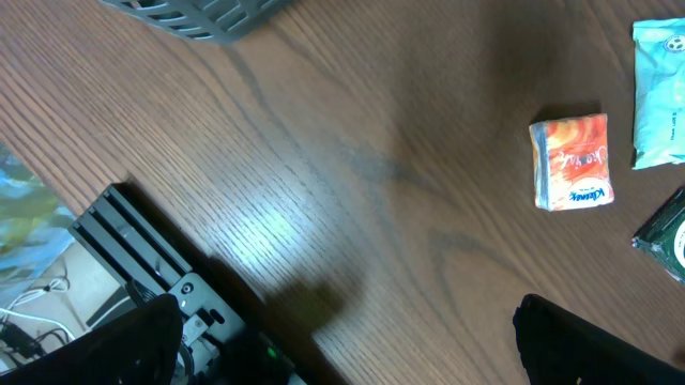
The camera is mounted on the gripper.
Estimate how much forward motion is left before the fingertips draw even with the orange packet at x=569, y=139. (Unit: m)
0.190 metres forward.
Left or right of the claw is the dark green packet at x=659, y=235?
My answer: right.
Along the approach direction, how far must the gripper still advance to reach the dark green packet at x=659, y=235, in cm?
The dark green packet at x=659, y=235: 17.2 centimetres.
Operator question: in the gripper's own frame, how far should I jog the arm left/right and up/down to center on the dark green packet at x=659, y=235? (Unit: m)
Go 0.263 metres right and 0.086 metres down.
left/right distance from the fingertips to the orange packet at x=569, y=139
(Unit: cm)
Approximately 17.5 centimetres right.
